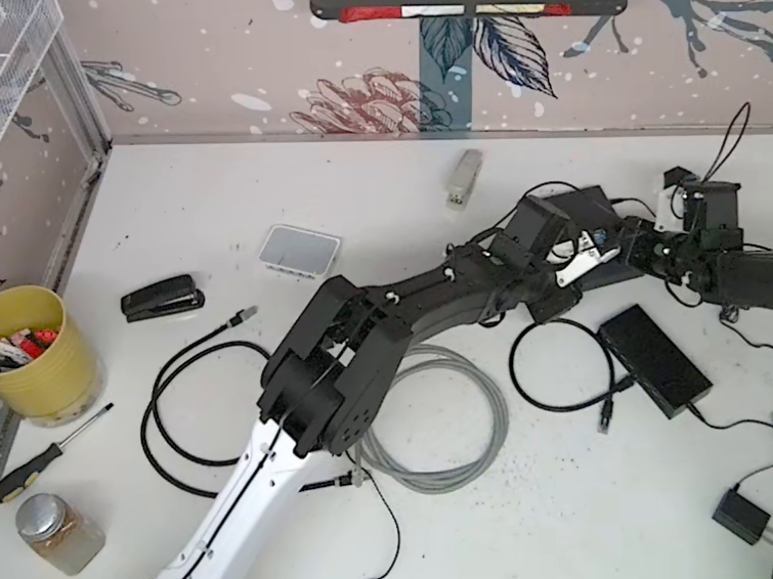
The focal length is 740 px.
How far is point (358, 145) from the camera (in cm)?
126.8
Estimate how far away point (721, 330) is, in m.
1.004
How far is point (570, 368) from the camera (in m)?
0.963
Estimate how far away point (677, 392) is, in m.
0.913
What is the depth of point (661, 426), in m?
0.916
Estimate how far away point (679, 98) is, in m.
1.229
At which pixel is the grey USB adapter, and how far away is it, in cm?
(466, 168), 114.7 cm
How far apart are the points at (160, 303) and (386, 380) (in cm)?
49.5
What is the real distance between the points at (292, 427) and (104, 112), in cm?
79.7
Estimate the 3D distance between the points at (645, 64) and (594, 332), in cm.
45.2
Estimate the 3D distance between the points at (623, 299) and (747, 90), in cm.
44.0
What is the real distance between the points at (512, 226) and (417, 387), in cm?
25.2
